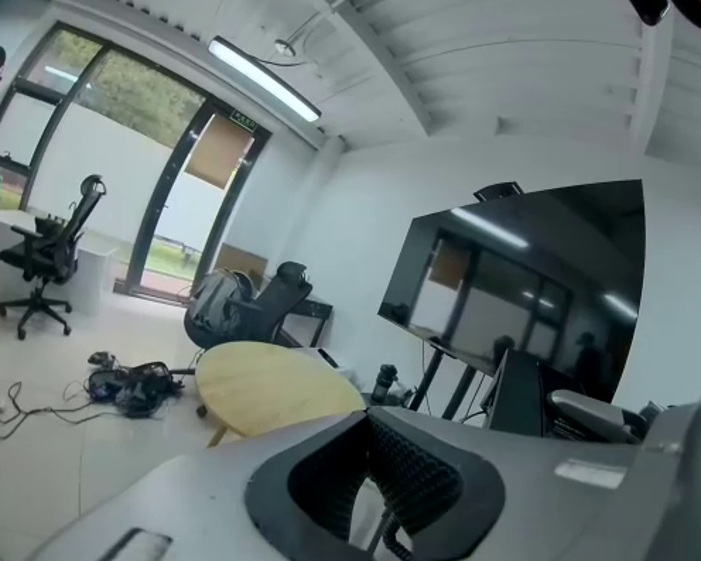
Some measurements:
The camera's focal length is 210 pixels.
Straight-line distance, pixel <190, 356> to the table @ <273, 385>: 145 cm.
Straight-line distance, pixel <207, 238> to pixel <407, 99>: 257 cm.
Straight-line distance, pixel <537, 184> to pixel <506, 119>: 71 cm.
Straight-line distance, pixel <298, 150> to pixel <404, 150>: 143 cm.
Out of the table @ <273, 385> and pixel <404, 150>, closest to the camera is the table @ <273, 385>.
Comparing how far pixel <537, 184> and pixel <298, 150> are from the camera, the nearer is pixel <537, 184>.
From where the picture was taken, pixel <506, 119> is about 122 cm away.
